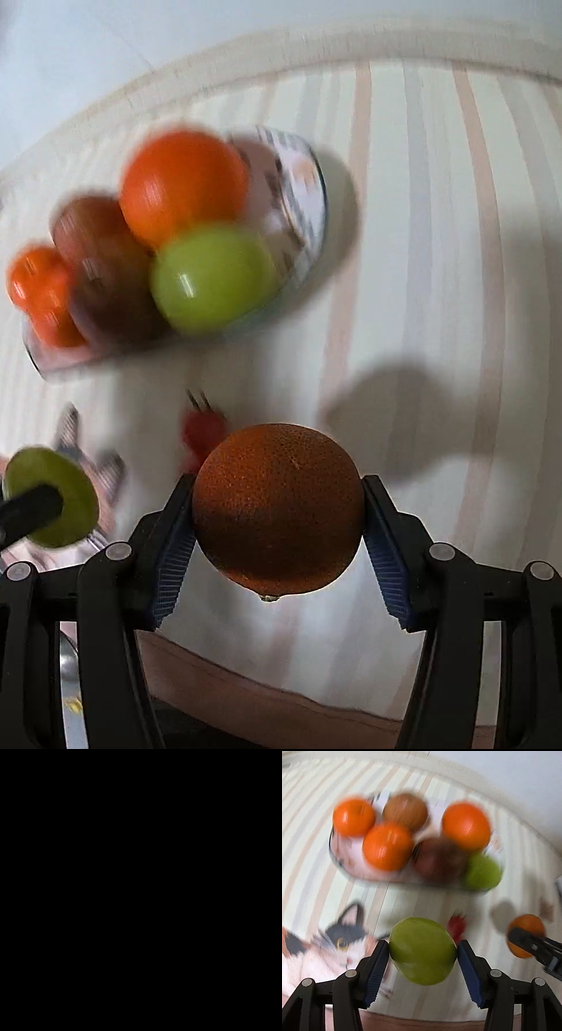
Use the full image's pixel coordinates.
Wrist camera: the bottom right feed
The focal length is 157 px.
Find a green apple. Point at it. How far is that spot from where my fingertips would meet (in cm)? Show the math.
Where the fingertips would meet: pixel (421, 942), depth ≈ 13.1 cm
Green apple: pixel (422, 950), depth ≈ 10.2 cm
Forward = object depth - fingertip depth = 10.2 - 13.1 = -2.9 cm
Right of the fingertips ≈ 0.1 cm
Down from the fingertips ≈ -0.2 cm
Distance = sqrt(forward^2 + right^2 + down^2) = sqrt((-2.9)^2 + 0.1^2 + (-0.2)^2) = 2.9 cm
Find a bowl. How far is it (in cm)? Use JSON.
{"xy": [344, 856], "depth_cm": 18.7}
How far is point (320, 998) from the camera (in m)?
0.057
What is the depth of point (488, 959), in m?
0.238
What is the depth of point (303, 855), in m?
0.190
